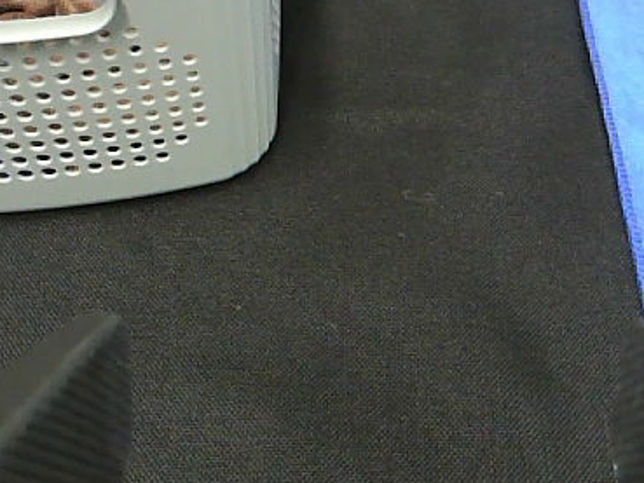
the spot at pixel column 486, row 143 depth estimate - 46.7 cm
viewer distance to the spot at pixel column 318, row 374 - 39.4 cm
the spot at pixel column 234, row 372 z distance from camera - 39.6 cm
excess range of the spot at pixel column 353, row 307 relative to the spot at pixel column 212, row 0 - 6.8 cm
